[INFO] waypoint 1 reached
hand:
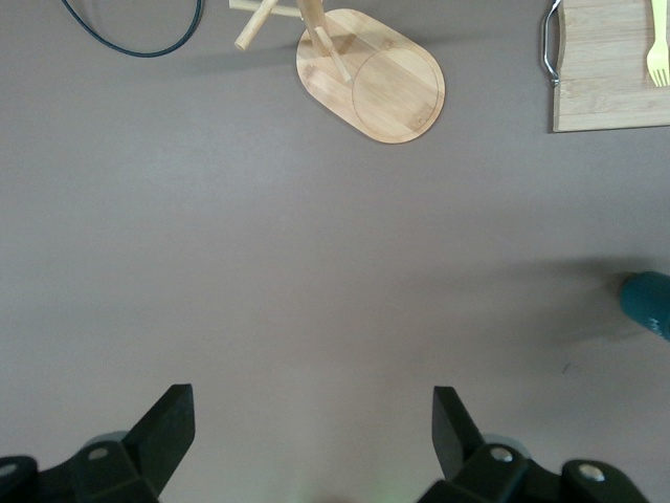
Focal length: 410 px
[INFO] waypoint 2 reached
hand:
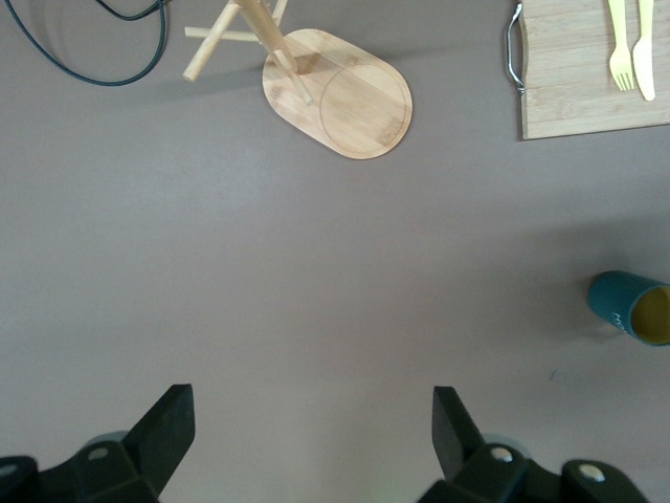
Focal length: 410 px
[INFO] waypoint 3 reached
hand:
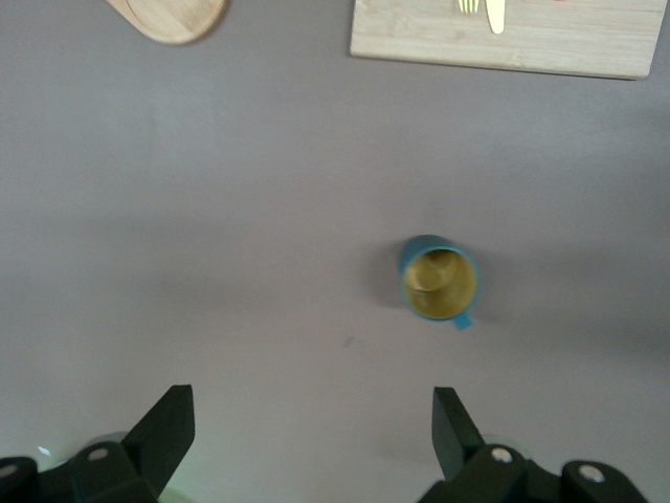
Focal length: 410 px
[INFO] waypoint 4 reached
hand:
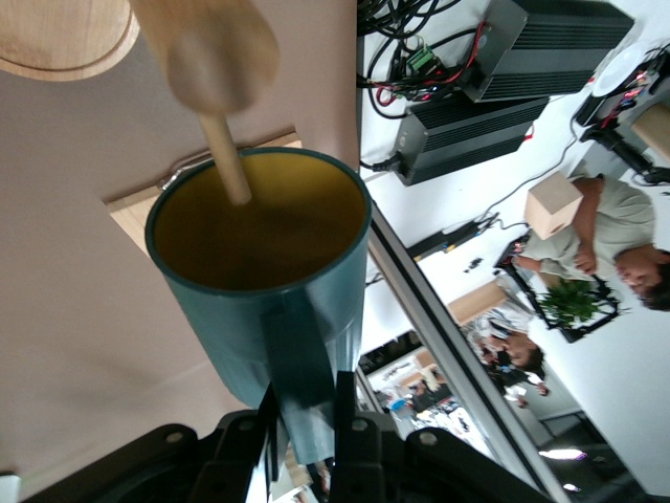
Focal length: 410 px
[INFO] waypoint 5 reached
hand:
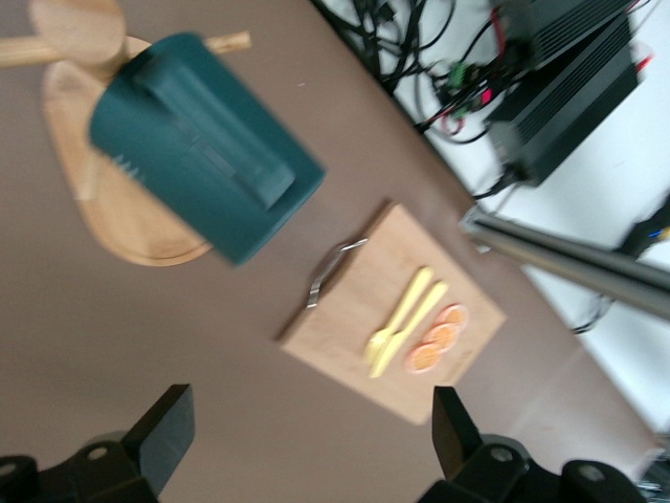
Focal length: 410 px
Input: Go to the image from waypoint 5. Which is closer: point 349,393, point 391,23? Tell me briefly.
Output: Point 391,23 is closer.
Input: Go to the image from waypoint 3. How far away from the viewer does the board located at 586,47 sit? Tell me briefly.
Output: That's 442 mm.
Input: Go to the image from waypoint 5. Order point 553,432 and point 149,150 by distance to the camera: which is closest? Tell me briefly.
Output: Point 149,150 sits closer.
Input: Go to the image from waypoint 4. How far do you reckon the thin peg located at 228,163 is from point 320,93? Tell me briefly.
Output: Roughly 367 mm in a straight line.
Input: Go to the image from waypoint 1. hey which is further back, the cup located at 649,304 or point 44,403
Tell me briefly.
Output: Point 44,403 is deeper.
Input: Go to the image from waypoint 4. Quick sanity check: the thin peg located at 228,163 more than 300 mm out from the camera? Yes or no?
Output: No.
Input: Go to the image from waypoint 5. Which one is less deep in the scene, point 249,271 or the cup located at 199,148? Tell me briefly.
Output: Should be the cup located at 199,148.
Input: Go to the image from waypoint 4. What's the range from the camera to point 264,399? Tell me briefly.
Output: 135 mm, roughly.
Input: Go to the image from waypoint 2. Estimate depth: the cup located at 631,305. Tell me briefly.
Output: Around 507 mm.
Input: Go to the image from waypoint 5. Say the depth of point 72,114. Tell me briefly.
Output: The depth is 352 mm.
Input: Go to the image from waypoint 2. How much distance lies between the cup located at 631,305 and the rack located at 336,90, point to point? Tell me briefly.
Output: Around 477 mm, point to point.
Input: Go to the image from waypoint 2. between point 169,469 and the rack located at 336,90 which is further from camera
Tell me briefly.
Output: The rack located at 336,90 is the farther one.
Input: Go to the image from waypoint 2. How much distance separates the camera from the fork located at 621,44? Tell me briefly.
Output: Roughly 525 mm from the viewpoint.
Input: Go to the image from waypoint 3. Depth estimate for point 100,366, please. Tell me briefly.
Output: Depth: 599 mm.
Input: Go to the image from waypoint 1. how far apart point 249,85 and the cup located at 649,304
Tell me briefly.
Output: 613 mm or so.
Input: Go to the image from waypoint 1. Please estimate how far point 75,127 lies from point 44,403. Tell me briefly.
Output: 474 mm
